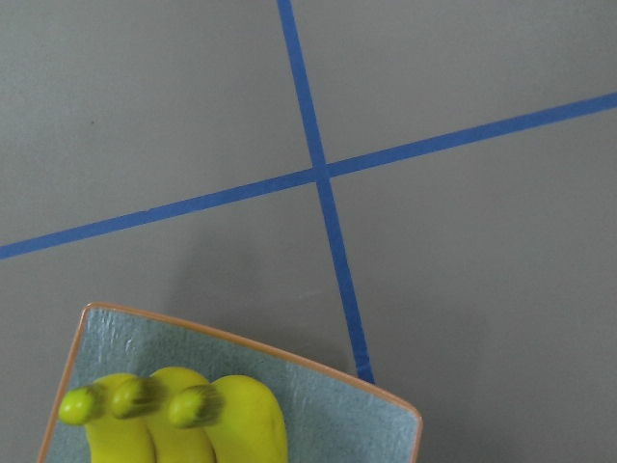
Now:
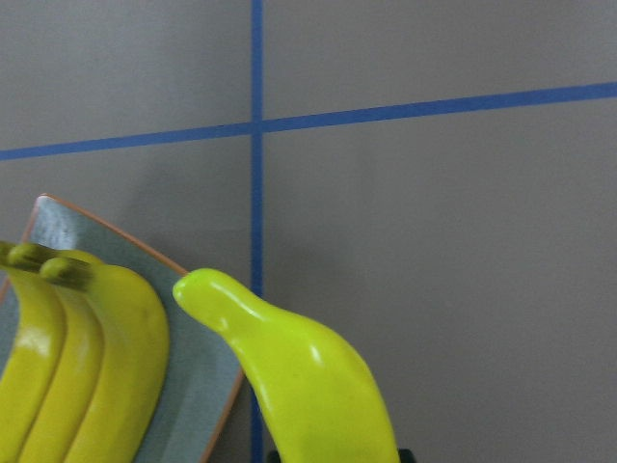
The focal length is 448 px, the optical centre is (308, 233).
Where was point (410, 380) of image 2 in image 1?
[491, 430]
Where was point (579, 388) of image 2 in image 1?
out of view
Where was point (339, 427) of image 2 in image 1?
out of view
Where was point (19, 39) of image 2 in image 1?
out of view
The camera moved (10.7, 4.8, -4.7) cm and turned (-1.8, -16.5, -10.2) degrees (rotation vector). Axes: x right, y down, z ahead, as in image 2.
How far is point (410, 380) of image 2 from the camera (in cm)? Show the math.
Match in image 1: (491, 430)
Lens distortion: small
With the camera's turn undone = (491, 430) rotated by (1.8, 16.5, 10.2) degrees = (615, 491)
Disparity in x = 615 - 410 = 205 px
Pixels from centre = 615 - 308 = 307 px
Depth = (focal length * move right - pixels from centre * move ahead) / disparity = (448 * 10.7 - 307 * (-4.7)) / 205 = (4793.6 - (-1442.9)) / 205 = 6236.5 / 205 = 30.4 cm
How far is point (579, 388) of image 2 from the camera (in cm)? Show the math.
Match in image 1: out of view, so can't triangulate
Estimated depth ≈ 26.3 cm
